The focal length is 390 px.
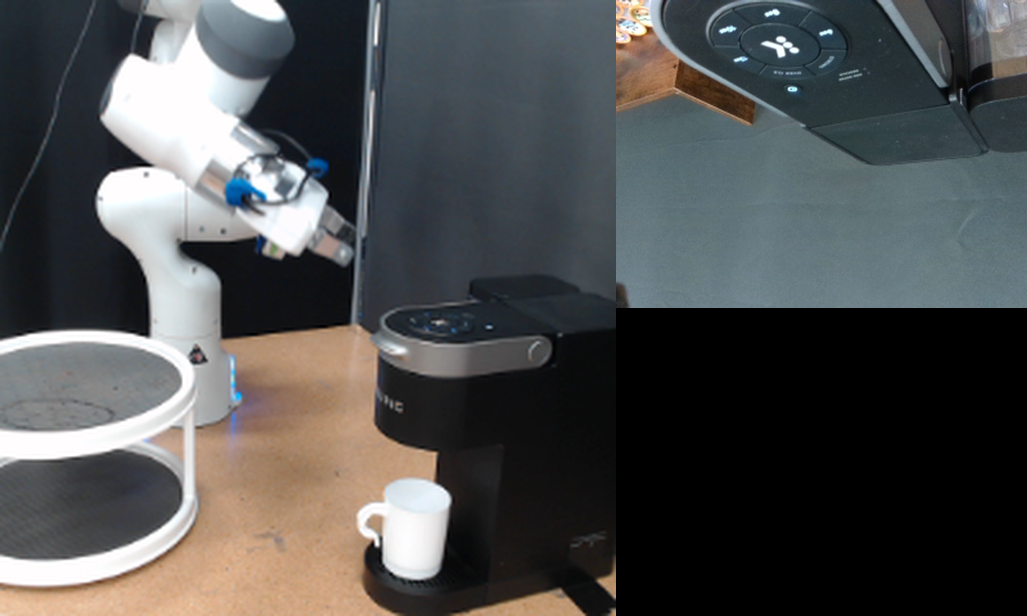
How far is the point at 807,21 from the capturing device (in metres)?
0.173

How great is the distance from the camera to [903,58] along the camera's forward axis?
201mm

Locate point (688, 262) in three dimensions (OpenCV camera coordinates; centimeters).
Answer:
(-22.7, 17.8, 64.3)

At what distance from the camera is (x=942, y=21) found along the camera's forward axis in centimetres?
23.4

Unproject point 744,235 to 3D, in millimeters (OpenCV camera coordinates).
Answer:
(-129, 126, 603)

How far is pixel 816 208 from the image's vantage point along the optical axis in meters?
0.550

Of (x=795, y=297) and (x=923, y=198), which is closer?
(x=923, y=198)

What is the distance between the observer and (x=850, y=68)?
0.212m

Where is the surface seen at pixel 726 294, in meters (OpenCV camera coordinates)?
(-0.151, 0.209, 0.584)

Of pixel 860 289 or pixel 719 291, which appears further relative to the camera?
pixel 719 291

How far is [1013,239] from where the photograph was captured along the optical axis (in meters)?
0.409

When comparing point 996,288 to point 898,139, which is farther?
point 996,288

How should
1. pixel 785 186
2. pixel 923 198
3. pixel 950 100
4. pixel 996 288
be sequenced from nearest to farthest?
pixel 950 100, pixel 996 288, pixel 923 198, pixel 785 186

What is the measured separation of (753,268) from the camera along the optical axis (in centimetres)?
57.4

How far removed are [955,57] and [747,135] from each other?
0.469 metres

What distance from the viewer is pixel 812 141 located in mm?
589

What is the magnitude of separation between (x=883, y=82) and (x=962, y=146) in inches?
5.46

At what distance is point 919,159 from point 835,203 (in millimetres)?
189

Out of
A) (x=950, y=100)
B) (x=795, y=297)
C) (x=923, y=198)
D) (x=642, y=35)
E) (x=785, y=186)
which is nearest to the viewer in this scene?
(x=950, y=100)

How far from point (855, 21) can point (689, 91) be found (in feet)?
1.566

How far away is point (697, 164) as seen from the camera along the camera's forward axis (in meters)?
0.706

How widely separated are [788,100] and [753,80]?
3.4 cm
